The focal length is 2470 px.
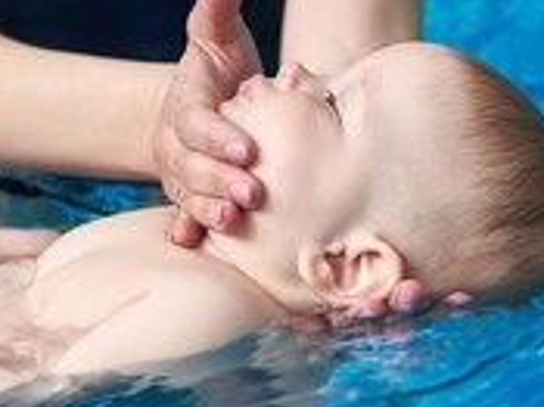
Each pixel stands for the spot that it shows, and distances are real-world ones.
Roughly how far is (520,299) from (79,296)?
43 centimetres

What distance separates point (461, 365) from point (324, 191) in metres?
0.21

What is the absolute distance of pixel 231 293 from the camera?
89.6 inches

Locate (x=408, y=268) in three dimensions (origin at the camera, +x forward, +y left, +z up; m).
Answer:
(2.37, -0.13, -0.06)

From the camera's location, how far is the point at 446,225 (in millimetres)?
2348

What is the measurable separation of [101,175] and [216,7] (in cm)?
28

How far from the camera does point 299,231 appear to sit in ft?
7.73

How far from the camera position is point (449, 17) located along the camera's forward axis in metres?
3.96

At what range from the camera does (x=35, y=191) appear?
285 cm

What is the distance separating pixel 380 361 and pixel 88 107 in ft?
1.30

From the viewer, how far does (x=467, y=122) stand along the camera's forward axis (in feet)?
7.61

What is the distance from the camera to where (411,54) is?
7.77 feet

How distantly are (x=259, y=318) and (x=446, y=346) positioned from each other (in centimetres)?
18

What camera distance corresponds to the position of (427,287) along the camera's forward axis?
2377mm

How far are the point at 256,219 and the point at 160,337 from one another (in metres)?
0.20

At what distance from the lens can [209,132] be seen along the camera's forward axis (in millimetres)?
2281

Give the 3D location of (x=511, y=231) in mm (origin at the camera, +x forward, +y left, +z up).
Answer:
(2356, -226, -26)

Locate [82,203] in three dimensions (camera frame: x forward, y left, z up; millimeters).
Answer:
(2867, 220, 0)
